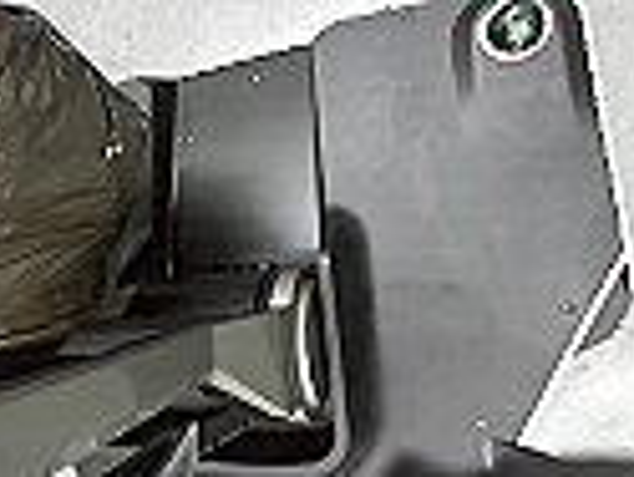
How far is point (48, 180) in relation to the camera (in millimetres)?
278

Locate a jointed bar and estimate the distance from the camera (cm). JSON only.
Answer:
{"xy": [83, 408], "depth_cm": 17.9}

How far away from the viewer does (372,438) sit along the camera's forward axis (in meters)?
0.376

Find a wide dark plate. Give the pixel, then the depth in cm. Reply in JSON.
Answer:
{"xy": [448, 230], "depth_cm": 39.4}

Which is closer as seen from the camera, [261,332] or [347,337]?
[261,332]

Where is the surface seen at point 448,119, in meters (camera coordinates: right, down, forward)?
(0.114, -0.104, 0.409)

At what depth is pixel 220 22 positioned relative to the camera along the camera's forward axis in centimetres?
77.0

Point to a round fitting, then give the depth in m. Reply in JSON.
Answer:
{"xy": [514, 27], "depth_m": 0.393}

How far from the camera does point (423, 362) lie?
381 millimetres

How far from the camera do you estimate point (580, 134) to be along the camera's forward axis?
1.234 ft

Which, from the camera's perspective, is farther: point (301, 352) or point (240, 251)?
point (240, 251)

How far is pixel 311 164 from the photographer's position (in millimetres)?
468

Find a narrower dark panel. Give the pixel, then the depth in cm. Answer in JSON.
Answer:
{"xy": [245, 164], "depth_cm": 50.8}

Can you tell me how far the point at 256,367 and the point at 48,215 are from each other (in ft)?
0.534

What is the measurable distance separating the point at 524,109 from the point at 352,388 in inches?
10.69

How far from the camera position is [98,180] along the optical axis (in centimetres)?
29.8

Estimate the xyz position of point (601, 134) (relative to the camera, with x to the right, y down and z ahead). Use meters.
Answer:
(0.218, -0.080, 0.373)

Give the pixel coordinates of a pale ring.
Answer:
(301, 342)

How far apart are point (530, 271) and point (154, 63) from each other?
0.715 metres

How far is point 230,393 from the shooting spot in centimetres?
28.2

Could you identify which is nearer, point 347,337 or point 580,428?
point 347,337

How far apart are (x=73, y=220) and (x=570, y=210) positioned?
363 mm
